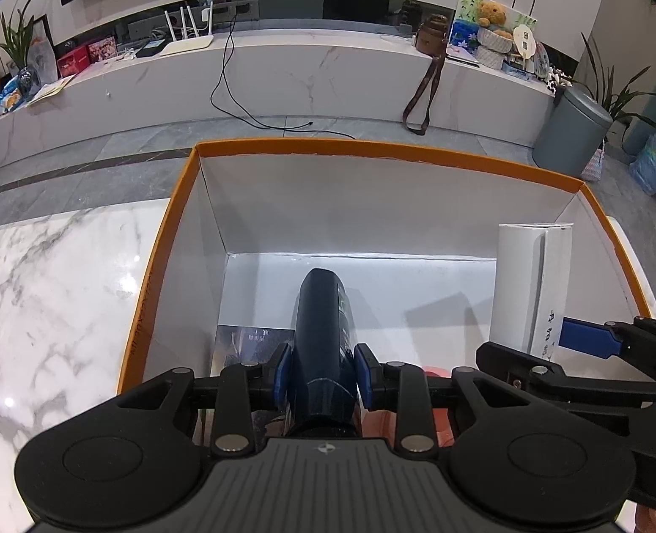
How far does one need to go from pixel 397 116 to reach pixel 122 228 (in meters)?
1.10

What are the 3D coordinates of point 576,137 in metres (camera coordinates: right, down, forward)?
(0.970, -0.514, 0.870)

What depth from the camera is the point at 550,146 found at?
1.00 meters

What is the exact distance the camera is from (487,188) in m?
0.20

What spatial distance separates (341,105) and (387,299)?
3.388 ft

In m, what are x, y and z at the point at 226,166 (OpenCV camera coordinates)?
(-0.062, -0.061, 0.179)

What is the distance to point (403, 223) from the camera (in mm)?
230

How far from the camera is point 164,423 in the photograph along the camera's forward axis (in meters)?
0.06

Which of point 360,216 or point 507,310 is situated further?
point 360,216

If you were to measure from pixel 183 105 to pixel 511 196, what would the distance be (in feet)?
3.91

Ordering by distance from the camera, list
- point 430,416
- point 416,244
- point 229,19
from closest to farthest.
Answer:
point 430,416 → point 416,244 → point 229,19

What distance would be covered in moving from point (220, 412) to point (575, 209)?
27.5cm

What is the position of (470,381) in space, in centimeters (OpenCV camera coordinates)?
(4.4, 3.5, 8.6)

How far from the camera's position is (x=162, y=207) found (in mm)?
290

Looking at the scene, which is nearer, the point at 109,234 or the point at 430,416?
the point at 430,416

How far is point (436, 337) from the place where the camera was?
0.23 m

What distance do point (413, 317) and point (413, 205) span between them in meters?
0.09

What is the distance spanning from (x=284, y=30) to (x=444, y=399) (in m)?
1.31

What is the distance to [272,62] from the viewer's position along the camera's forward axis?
90.8 centimetres

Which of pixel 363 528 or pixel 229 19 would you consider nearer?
pixel 363 528

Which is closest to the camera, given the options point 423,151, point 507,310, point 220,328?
point 507,310

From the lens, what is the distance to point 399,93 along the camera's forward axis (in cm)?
102.1

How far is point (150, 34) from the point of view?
0.87m
